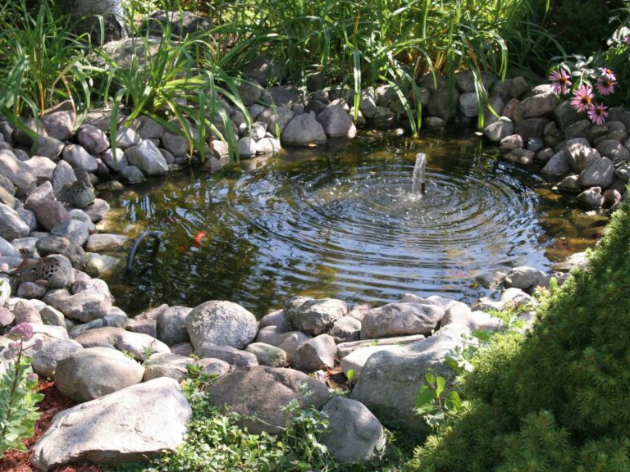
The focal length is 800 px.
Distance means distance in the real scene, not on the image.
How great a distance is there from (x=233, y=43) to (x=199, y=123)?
188 centimetres

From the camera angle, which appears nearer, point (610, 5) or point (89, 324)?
point (89, 324)

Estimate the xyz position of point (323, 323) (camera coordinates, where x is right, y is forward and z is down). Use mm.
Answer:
(41, 3787, 411)

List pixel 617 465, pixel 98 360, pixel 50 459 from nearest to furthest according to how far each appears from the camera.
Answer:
pixel 617 465 → pixel 50 459 → pixel 98 360

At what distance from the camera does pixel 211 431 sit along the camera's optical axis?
8.43 ft

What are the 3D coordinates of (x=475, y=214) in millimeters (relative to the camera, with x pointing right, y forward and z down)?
(1102, 5505, -149)

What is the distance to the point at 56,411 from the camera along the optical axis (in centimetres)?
277

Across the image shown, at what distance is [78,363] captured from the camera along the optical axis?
283 cm

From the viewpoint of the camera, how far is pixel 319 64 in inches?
290

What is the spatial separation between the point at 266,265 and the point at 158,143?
82.5 inches

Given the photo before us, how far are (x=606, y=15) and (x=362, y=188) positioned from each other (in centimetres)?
316

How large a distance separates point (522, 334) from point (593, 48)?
235 inches

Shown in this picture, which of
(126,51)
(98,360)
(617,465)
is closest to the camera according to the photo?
(617,465)

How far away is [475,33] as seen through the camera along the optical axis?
7298mm

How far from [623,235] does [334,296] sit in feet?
8.96

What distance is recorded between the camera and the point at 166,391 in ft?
8.60

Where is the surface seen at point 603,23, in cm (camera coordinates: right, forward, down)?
(265, 734, -196)

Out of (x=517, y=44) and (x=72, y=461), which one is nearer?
(x=72, y=461)

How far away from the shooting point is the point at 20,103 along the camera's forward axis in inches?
236

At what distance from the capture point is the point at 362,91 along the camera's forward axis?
24.1 feet

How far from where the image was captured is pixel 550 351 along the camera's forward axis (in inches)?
72.3

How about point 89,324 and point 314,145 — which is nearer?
point 89,324

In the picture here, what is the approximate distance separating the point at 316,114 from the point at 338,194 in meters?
1.54
